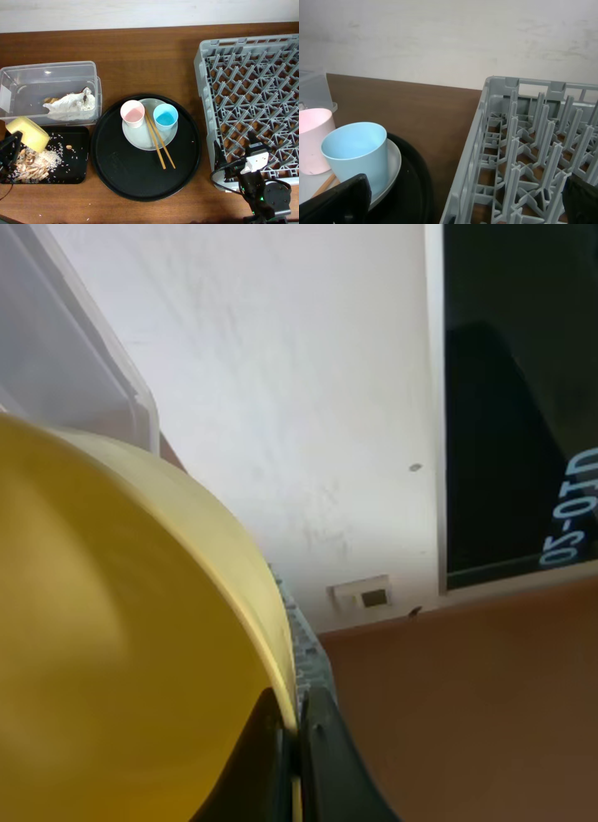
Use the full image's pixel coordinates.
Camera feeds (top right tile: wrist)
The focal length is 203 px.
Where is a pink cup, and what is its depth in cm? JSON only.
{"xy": [302, 140], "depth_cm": 26.9}
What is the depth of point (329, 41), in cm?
68.2
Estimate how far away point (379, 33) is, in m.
0.628
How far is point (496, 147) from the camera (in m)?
0.374
